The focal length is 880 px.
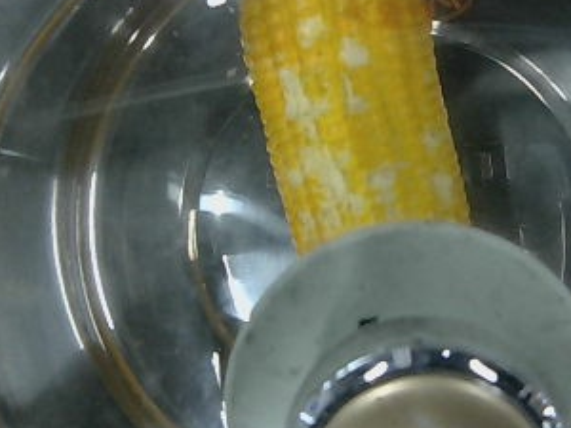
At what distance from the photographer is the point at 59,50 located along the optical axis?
0.215 metres

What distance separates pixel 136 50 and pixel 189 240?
0.073 metres

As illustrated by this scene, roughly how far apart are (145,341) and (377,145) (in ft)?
0.366

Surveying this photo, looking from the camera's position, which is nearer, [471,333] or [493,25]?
[471,333]

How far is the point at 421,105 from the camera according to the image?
0.224m

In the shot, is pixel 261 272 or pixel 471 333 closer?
pixel 471 333

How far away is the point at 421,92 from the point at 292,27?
37 millimetres

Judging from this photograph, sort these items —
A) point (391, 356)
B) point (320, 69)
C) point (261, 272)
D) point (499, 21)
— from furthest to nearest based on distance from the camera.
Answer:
point (261, 272) > point (499, 21) > point (320, 69) > point (391, 356)

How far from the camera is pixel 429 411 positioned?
13.3 centimetres

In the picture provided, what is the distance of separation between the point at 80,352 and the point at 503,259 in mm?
156

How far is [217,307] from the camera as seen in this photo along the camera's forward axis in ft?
0.976

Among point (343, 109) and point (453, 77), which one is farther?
point (453, 77)

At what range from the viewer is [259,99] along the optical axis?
0.778 feet

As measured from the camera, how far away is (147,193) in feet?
0.923

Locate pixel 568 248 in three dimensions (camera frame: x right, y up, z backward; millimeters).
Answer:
(92, -11, -282)

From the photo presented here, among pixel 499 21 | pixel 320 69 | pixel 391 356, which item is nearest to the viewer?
pixel 391 356

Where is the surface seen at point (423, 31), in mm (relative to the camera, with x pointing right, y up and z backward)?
(36, 48, -227)

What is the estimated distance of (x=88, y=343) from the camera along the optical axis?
0.275m

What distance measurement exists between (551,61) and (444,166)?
6.1 centimetres

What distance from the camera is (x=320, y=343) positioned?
0.503 feet

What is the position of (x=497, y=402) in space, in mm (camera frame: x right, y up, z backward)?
(32, -28, -134)

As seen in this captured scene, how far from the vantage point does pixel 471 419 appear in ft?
0.435

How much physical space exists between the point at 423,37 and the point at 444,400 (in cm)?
12.0
